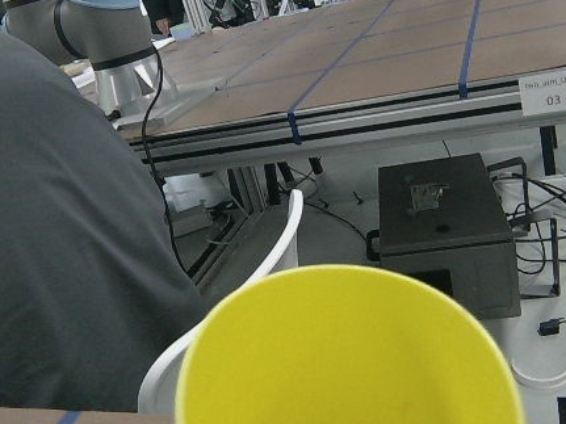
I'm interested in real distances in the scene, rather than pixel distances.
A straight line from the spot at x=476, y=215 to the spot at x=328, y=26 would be 24.3 in long.
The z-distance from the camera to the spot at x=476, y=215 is 56.7 in.
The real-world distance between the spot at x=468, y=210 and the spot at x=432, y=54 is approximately 23.0 in.
